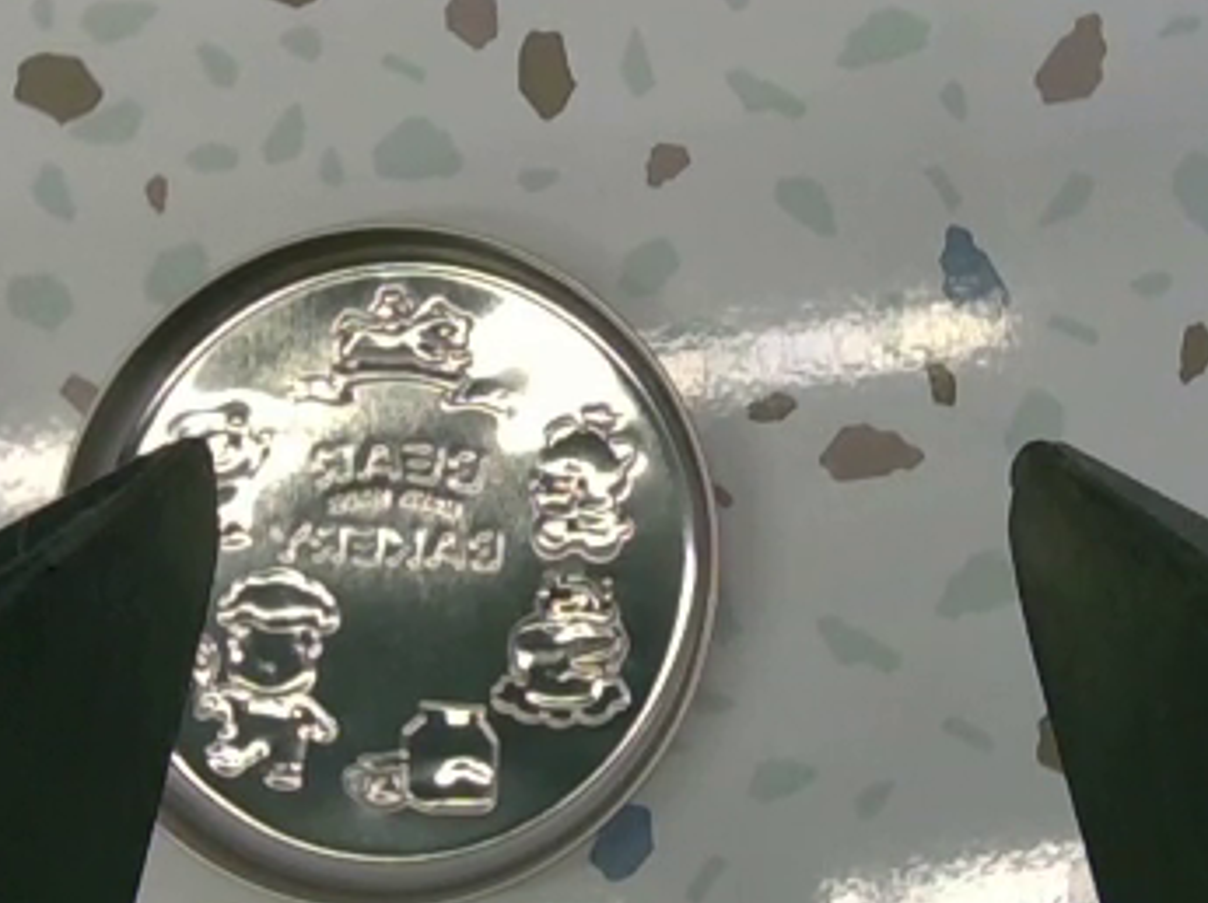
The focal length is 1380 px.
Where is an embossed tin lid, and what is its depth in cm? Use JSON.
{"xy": [460, 624], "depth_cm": 28.8}
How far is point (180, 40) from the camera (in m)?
0.31
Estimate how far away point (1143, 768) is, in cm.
11.1
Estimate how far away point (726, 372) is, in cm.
29.5
